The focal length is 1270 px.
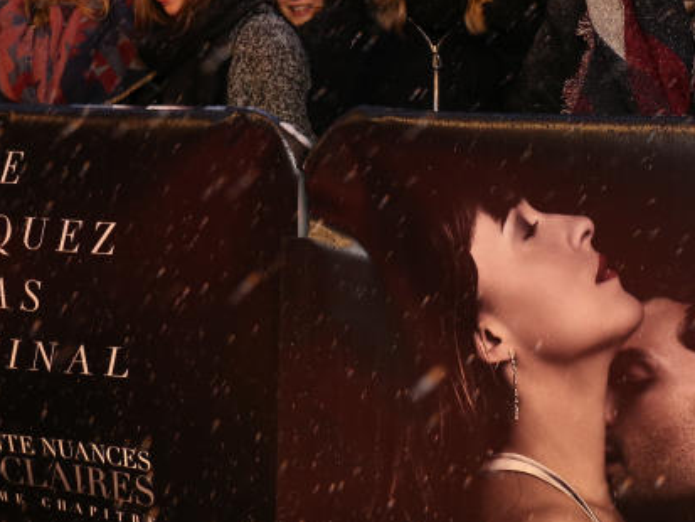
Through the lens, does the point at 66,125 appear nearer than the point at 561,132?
No

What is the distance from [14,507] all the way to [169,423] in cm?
60

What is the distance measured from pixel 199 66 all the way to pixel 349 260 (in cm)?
142

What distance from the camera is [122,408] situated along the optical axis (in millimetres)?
3286

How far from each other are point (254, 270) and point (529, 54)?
1.43m

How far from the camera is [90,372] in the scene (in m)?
3.32

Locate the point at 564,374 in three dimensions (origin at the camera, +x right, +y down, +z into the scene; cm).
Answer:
(46, 24, 270)

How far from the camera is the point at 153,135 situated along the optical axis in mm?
3122

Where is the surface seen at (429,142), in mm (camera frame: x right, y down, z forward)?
(181, -260, 2776)

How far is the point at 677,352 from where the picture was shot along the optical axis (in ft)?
8.44

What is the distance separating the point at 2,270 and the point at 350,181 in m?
1.06

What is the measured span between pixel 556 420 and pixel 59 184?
1395mm

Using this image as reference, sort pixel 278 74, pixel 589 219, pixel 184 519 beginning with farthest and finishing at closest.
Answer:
pixel 278 74, pixel 184 519, pixel 589 219

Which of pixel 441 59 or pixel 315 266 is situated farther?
pixel 441 59

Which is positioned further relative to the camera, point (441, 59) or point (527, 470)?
point (441, 59)

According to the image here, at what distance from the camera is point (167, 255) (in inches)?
124

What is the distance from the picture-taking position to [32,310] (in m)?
3.38

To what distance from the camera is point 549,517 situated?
9.05 ft

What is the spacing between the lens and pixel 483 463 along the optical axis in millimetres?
2804

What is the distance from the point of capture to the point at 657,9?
3.75 m

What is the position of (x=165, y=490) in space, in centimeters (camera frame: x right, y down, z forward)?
(-44, 56, 325)

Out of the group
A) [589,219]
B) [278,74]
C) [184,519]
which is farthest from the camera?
[278,74]

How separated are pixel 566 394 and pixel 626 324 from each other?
0.69ft
